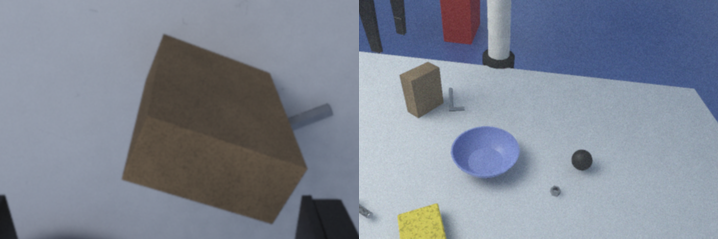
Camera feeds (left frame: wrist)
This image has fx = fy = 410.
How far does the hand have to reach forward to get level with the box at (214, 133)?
6.4 cm
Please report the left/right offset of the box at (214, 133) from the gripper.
1.6 cm to the right
